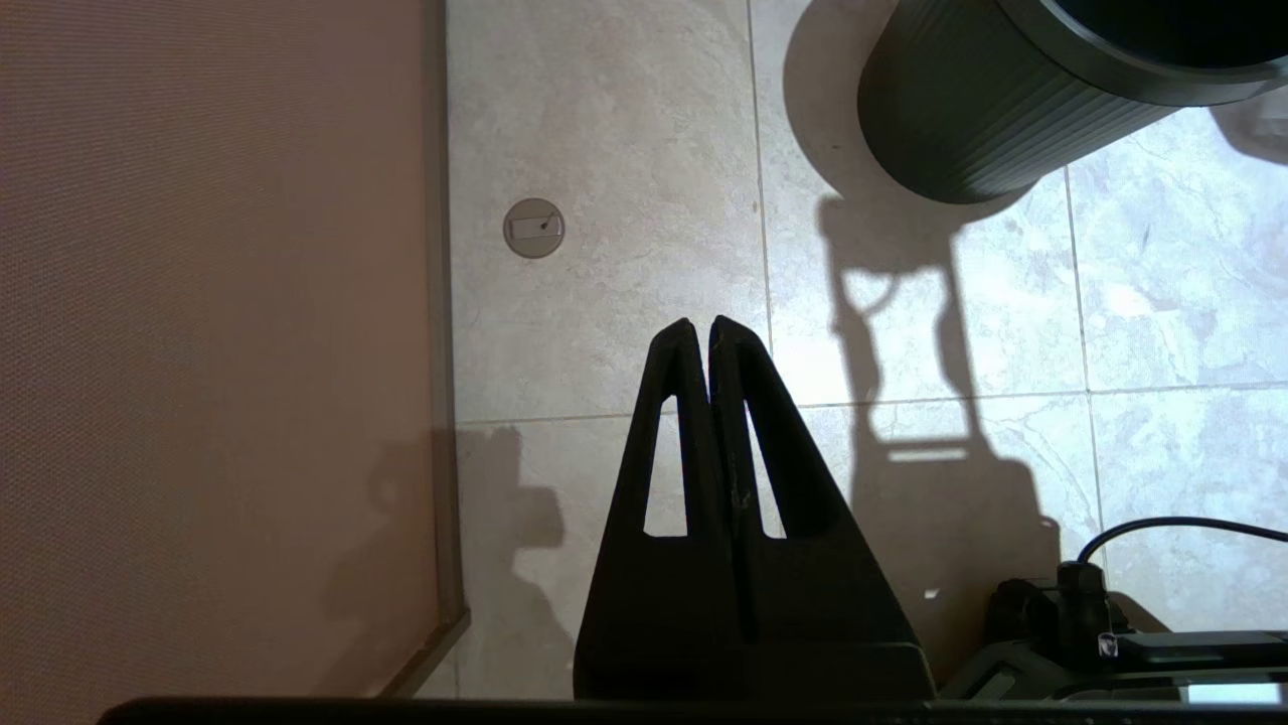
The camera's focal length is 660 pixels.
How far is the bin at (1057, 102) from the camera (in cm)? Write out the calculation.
True size ≈ 29.6 cm
Endpoints: (857, 102), (1239, 102)
Size in the image = 1239 − 857 = 382 px
Depth = focal length × true size / size in the image = 660 × 29.6 / 382 = 51.1 cm
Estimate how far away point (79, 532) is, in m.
0.224
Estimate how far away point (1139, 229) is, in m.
0.637
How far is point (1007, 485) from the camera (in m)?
0.620
